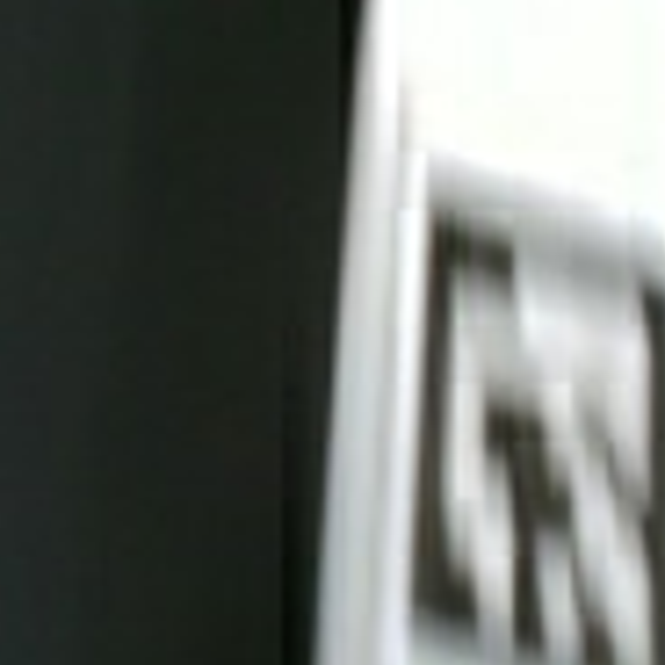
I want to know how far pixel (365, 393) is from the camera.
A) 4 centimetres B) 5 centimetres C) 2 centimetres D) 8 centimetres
D)
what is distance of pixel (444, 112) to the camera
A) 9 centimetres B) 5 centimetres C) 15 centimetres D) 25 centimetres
A)
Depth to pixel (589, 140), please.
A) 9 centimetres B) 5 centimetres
A)
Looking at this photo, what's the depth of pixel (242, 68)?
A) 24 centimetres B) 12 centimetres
B)
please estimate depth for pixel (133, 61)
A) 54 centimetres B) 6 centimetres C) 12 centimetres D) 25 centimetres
C)
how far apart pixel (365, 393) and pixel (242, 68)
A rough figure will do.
4 centimetres.
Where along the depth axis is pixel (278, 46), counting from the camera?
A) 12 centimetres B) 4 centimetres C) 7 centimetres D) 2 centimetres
A)
